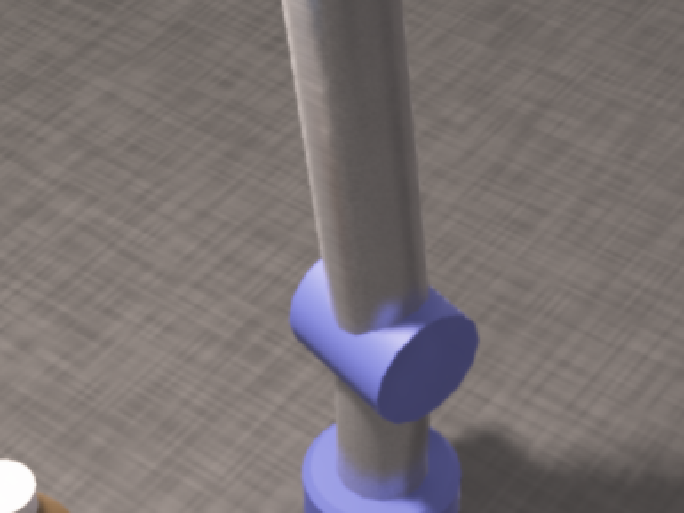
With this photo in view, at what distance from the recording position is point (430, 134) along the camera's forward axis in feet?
3.682

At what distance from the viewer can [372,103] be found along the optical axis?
0.691 meters

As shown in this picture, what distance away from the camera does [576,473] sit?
920mm

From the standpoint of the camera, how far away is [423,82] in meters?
1.161

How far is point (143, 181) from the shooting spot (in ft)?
3.579

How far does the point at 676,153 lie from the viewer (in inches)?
43.55

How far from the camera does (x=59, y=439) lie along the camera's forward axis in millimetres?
938

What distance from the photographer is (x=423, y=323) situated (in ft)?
2.555

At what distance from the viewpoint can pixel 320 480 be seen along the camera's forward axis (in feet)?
2.859
